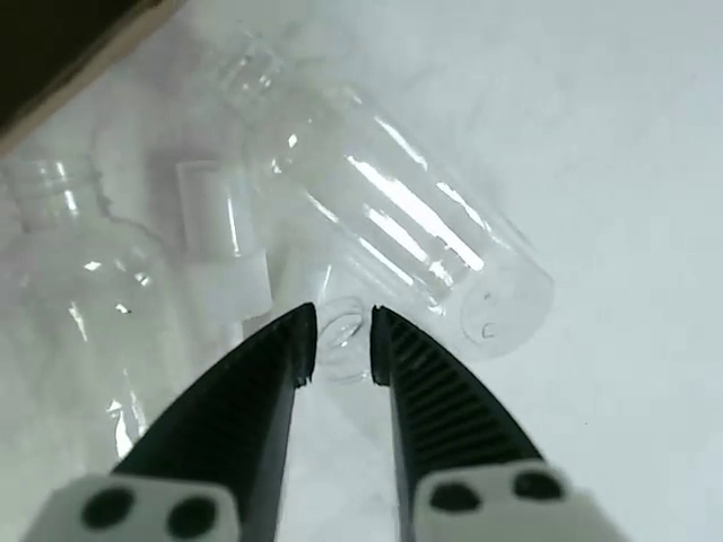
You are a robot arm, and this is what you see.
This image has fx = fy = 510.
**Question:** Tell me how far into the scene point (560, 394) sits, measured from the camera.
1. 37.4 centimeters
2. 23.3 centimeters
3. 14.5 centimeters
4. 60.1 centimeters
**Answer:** 2

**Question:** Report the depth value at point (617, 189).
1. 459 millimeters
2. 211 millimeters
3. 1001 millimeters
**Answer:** 2

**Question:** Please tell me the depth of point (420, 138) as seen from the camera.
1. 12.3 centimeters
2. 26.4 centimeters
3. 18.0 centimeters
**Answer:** 3

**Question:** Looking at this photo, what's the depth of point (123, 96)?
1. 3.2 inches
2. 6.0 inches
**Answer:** 2

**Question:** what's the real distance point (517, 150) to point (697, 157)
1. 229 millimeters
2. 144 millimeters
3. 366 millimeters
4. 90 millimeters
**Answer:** 4

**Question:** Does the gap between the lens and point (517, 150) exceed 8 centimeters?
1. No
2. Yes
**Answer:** 2

